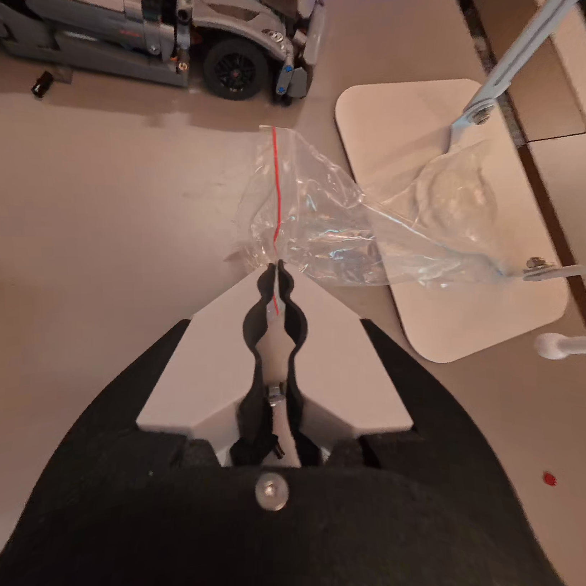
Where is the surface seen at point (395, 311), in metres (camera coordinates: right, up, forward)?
(0.074, -0.014, 0.216)

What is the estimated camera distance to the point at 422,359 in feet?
0.711

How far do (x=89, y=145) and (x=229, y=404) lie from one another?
194 mm

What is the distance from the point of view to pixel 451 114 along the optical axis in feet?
0.852

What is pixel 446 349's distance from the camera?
0.219 metres

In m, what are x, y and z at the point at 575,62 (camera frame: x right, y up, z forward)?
(0.304, 0.249, 0.333)

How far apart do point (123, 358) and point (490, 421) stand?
0.846 feet

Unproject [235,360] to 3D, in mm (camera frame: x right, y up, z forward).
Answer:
(-16, -19, 79)

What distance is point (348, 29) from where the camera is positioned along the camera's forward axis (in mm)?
248

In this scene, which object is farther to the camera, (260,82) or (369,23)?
(369,23)

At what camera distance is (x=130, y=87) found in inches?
7.29

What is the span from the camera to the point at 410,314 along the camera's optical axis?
0.707 feet

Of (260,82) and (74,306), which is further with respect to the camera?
(260,82)

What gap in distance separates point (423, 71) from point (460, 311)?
215 mm

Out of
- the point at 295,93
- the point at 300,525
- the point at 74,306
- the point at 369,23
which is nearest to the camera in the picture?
the point at 300,525

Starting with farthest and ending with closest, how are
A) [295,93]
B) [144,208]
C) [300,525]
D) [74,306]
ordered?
[295,93], [144,208], [74,306], [300,525]

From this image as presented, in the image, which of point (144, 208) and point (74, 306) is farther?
point (144, 208)

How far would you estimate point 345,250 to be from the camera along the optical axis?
19.9 cm

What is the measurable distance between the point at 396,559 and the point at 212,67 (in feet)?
0.775

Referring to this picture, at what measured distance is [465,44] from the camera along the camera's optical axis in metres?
0.286

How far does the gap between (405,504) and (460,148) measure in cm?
28.4

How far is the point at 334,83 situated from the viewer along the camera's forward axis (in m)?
0.234

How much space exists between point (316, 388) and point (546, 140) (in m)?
0.370
